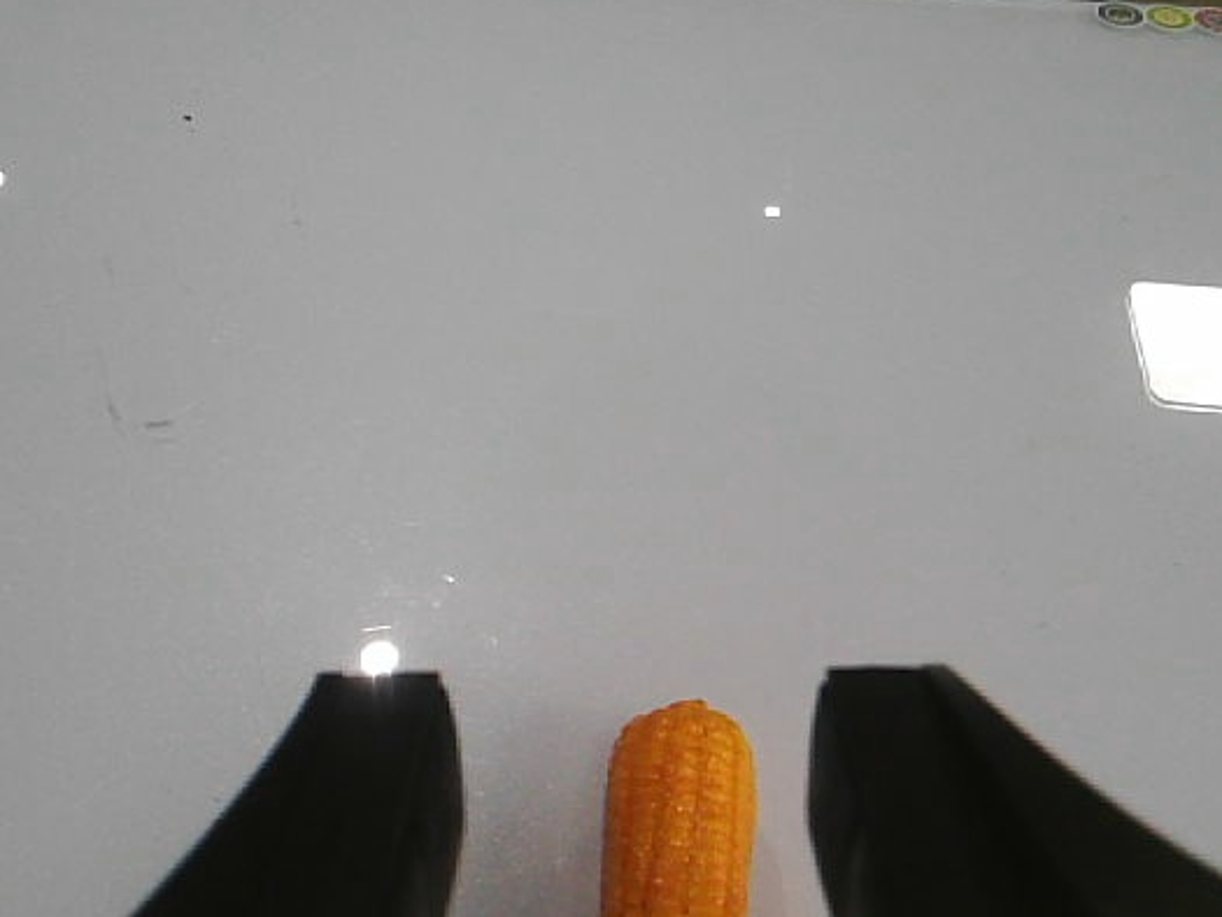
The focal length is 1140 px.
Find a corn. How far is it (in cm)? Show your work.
Location: (678, 808)
Edge pixels: (604, 862), (748, 872)
Size in the image = √((748 - 604)² + (872 - 862)²) = 144 px
Actual size ≈ 3.9 cm
Depth = focal length × actual size / size in the image = 1140 × 3.9 / 144 = 30.9 cm
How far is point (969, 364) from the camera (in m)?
0.50
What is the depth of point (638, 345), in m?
0.50
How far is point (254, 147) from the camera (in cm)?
59.6
